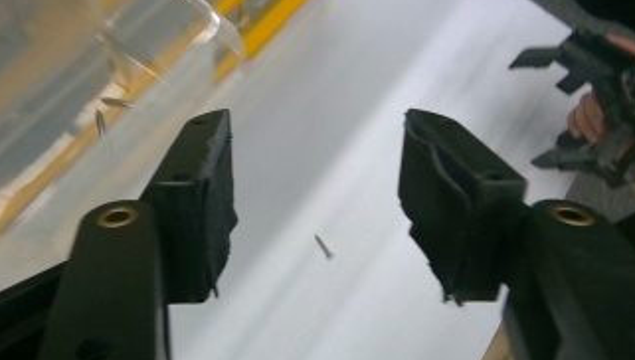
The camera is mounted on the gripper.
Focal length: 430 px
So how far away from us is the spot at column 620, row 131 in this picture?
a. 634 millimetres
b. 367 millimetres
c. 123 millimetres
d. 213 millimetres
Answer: b. 367 millimetres
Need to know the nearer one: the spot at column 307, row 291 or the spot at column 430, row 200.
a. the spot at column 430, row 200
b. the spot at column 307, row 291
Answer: a. the spot at column 430, row 200
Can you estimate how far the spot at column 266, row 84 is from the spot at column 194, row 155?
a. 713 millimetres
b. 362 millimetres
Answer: b. 362 millimetres
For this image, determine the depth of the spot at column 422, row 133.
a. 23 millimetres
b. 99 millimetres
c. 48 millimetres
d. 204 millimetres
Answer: b. 99 millimetres
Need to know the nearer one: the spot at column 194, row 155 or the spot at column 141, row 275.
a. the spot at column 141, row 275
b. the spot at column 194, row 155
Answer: a. the spot at column 141, row 275
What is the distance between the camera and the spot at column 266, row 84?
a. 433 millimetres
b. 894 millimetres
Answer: a. 433 millimetres
